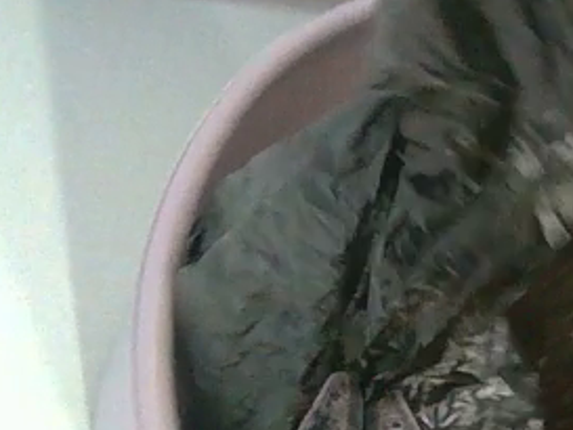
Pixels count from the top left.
How far is point column 122, row 290 from me, looking through this camera in meters? Round it.
0.50 metres
ok so point column 236, row 1 and point column 332, row 70, which one is further away from the camera in this shot
point column 236, row 1
Work out how far point column 154, row 120 is from the camera's viewpoint. (Unit: meters) Round it.
0.53 metres
